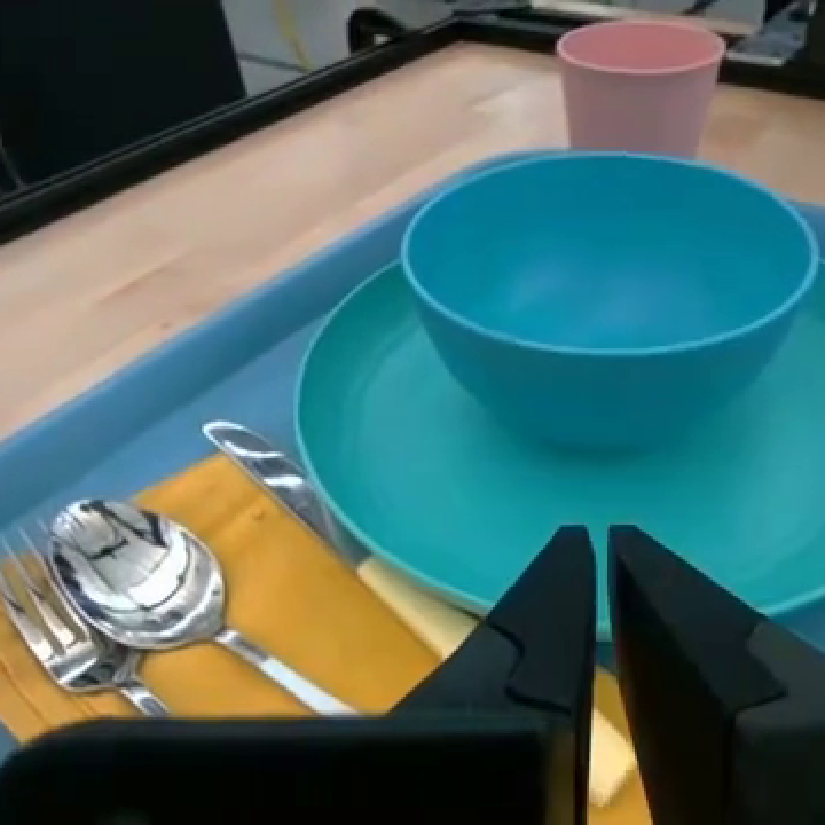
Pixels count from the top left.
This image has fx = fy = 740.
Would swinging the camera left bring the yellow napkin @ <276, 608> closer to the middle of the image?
yes
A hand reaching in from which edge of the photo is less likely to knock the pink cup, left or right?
left
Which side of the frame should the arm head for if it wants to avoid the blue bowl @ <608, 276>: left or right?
left
